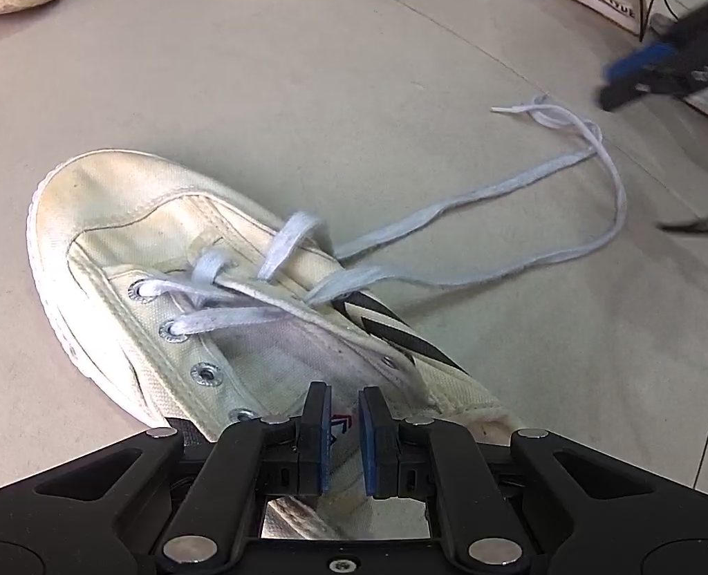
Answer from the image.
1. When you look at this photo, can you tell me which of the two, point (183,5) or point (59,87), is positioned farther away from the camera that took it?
Point (183,5)
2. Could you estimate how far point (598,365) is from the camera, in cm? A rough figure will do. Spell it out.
Twenty-four centimetres
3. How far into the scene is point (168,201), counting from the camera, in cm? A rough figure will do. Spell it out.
Nineteen centimetres
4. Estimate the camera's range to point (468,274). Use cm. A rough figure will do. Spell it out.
Twenty-five centimetres
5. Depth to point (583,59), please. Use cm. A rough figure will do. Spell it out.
Forty-eight centimetres
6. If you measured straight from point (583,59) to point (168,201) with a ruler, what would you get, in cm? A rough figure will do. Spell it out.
Forty-eight centimetres
